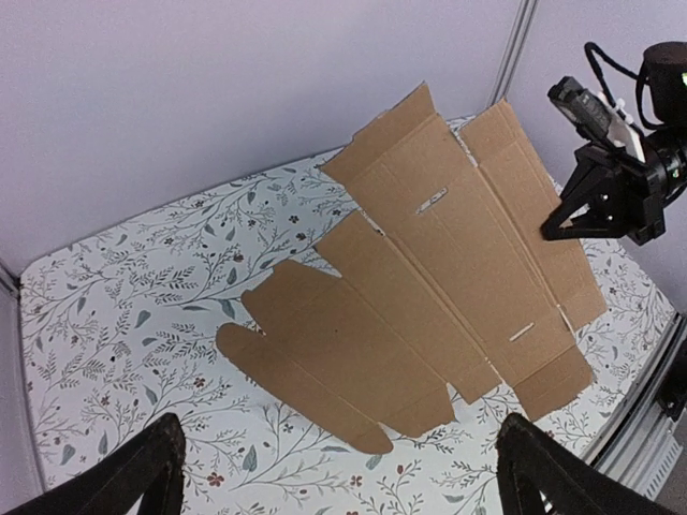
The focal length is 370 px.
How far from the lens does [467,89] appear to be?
32.00 inches

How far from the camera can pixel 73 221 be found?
0.515m

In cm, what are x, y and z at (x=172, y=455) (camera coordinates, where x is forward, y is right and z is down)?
(8.3, -4.6, 5.6)

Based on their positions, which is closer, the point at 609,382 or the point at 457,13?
the point at 609,382

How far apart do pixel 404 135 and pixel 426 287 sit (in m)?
0.122

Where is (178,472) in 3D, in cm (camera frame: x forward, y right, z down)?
(8.5, -4.6, 6.3)

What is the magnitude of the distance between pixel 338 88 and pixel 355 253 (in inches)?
18.23

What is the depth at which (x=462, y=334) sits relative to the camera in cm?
31.0

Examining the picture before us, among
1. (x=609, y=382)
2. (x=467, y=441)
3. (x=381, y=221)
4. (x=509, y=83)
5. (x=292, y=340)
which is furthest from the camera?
(x=509, y=83)

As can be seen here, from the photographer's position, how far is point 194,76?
474 mm

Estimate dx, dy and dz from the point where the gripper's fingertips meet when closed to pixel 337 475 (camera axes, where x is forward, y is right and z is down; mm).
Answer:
(280, -3, 208)

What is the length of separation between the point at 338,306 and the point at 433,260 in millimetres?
85

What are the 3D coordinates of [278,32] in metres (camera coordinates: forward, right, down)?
(0.489, -0.095, -0.338)

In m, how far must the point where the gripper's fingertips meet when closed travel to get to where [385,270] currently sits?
0.199

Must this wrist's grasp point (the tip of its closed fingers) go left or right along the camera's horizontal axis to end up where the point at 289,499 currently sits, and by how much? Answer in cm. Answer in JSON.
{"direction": "left", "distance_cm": 5.8}

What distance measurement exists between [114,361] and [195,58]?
0.445 m

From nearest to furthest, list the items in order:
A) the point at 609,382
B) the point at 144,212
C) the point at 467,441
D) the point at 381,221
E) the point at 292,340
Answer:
the point at 381,221 → the point at 292,340 → the point at 467,441 → the point at 609,382 → the point at 144,212

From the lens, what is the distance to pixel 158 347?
1.467 feet

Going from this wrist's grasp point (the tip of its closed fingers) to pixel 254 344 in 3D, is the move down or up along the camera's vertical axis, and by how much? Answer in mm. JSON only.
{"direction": "down", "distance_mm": 28}

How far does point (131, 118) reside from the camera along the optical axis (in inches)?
18.19

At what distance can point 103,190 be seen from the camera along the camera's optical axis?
0.514 meters

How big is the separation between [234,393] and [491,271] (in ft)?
1.091

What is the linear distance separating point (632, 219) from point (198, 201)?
2.070ft

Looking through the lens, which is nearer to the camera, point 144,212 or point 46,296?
point 46,296

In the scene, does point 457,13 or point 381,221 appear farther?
point 457,13

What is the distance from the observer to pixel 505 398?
442mm

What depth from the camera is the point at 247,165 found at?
654 millimetres
